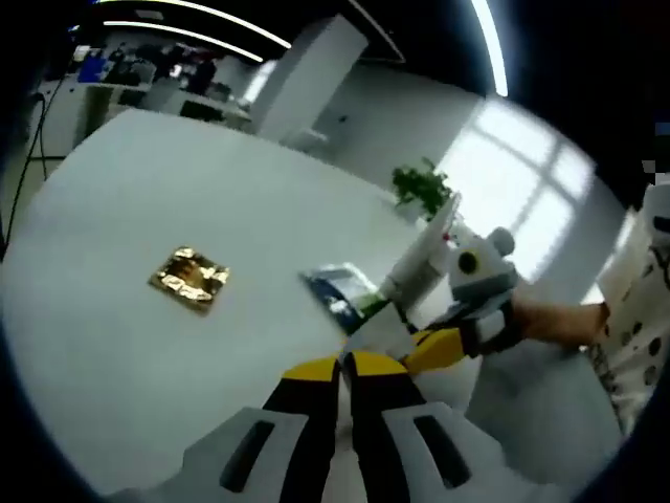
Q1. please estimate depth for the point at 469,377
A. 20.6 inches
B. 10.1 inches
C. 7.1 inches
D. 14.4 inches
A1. B.

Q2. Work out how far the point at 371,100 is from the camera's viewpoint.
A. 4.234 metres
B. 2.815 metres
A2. B.

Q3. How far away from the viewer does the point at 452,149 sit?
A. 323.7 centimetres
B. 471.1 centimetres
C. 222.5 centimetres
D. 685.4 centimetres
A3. C.

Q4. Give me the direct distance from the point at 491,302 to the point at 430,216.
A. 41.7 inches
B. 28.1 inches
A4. A.

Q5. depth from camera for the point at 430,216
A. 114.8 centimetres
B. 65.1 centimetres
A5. A.

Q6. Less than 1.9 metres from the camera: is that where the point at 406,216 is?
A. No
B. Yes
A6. B.

